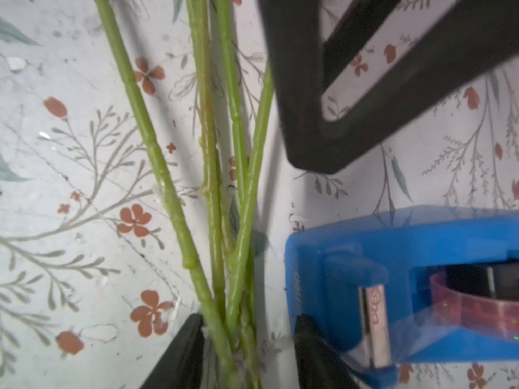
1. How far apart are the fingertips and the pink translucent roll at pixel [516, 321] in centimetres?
The gap between the jaw tips and the pink translucent roll at pixel [516, 321] is about 9.5 centimetres.
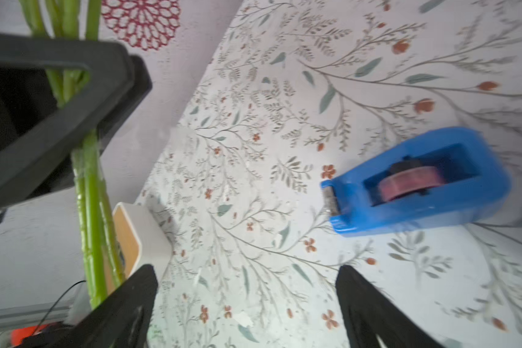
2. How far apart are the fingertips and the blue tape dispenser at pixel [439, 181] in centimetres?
The gap between the jaw tips and the blue tape dispenser at pixel [439, 181] is about 14.0 centimetres.
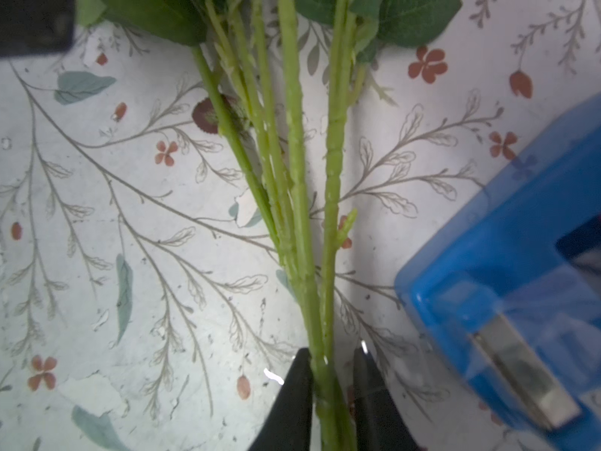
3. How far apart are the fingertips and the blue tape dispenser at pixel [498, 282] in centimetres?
The gap between the jaw tips and the blue tape dispenser at pixel [498, 282] is about 6.2 centimetres.
